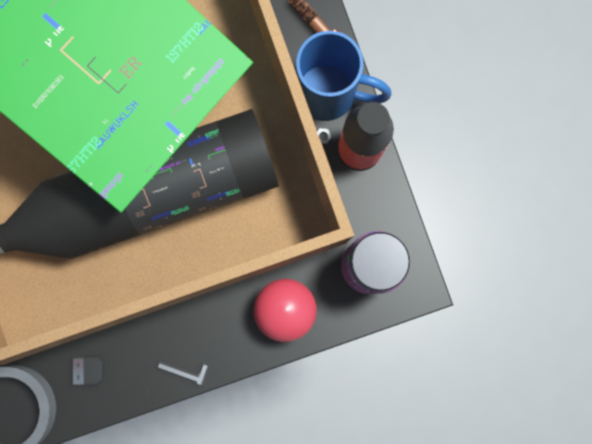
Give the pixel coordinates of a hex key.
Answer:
(185, 373)

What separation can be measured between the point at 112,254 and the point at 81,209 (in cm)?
9.7

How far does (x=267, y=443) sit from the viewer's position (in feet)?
5.78

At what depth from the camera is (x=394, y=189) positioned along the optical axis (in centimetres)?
87.9

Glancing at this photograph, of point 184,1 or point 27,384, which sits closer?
point 184,1

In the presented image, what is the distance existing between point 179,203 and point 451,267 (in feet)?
3.66

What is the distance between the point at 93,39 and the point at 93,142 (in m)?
0.10

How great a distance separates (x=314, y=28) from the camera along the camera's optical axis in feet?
2.88

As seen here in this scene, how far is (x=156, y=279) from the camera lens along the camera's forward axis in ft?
2.84

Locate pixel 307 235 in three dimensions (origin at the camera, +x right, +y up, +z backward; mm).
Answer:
(13, -15, -871)

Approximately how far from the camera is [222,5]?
0.90 metres

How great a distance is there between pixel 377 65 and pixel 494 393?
2.639 feet

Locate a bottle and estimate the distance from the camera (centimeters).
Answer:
(365, 136), 74.6 centimeters

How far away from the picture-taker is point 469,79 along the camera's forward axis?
1.84 m

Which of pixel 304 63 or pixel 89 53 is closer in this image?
pixel 89 53

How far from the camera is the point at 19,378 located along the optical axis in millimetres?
836

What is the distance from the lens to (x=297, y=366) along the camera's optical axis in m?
1.78

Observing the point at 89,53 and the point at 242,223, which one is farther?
the point at 242,223

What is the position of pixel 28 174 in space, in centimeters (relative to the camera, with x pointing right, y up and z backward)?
(-30.0, 5.3, -87.8)
